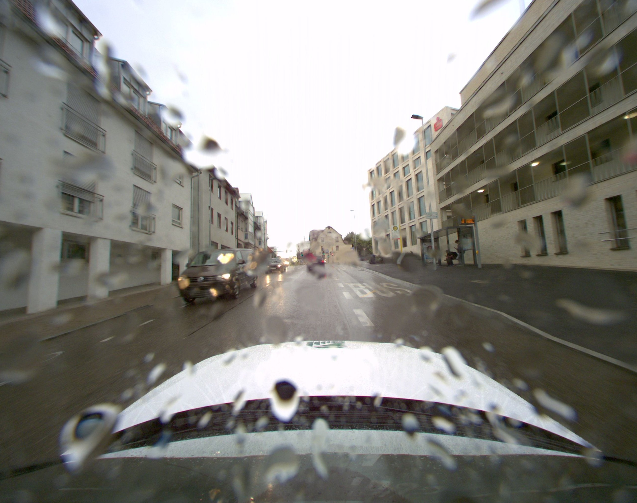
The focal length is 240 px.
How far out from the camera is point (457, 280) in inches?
407

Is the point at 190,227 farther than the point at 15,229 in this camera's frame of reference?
Yes

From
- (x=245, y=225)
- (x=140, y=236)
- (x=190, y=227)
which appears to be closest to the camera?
(x=140, y=236)

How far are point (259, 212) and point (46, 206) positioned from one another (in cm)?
3507

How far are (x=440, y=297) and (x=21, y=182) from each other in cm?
1329

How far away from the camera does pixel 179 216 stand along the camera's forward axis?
51.7ft

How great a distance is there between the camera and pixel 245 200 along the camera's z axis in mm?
31453

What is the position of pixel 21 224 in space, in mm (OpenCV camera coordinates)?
(-8837, -807, 7268)

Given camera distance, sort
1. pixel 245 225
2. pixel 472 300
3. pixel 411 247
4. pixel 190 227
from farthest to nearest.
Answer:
pixel 411 247 → pixel 245 225 → pixel 190 227 → pixel 472 300

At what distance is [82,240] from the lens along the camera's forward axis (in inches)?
419

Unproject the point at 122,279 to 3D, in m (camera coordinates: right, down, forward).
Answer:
(-10.32, 1.43, 12.77)

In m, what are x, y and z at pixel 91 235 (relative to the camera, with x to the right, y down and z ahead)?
(-8.76, -0.62, 9.38)

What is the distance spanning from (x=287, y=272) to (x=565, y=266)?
16.9 metres

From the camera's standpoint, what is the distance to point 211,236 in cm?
2026

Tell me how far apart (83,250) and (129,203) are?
2919 mm

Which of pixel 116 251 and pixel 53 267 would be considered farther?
pixel 116 251

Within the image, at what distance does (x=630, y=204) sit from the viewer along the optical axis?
907cm

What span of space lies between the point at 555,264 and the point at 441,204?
38.6 ft

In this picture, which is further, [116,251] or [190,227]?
[190,227]

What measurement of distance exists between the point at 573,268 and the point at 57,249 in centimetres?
2037

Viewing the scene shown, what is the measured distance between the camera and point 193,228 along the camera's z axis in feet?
60.4

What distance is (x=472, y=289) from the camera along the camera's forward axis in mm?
8007

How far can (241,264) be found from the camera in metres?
9.54
